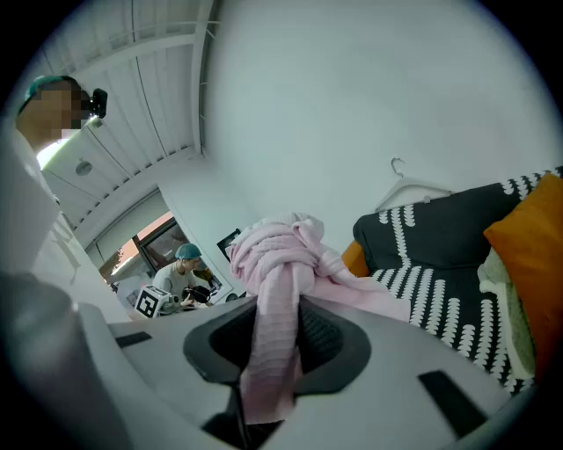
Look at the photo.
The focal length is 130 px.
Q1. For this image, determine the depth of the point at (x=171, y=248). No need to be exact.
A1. about 1.8 m

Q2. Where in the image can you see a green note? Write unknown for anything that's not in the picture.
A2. unknown

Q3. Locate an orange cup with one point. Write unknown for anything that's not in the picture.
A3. unknown

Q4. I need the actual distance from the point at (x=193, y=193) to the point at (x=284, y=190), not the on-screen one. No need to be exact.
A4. about 1.5 m

